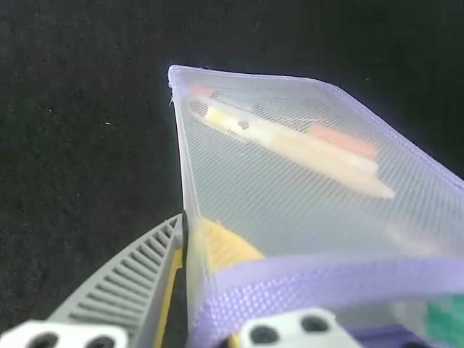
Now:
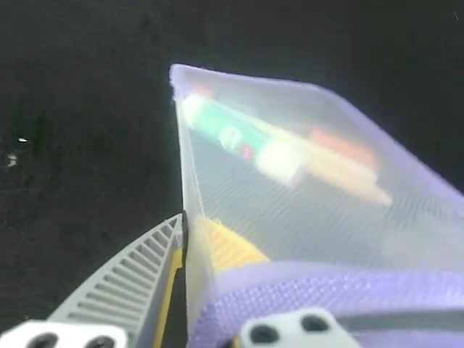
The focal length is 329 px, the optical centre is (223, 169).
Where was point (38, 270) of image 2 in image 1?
out of view
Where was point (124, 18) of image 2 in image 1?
out of view
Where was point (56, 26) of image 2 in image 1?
out of view
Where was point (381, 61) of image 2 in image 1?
out of view
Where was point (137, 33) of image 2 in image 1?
out of view
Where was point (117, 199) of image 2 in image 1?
out of view
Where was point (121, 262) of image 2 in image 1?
on the gripper
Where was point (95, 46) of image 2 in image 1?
out of view
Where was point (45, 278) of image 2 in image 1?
out of view
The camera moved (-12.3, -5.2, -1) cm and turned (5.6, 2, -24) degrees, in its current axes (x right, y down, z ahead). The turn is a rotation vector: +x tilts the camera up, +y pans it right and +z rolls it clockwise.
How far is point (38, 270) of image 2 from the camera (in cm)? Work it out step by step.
In image 1: out of view, so can't triangulate
Depth by eye ≈ 24.9 cm
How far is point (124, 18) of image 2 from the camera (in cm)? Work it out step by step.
In image 1: out of view, so can't triangulate
Depth by eye ≈ 24.6 cm
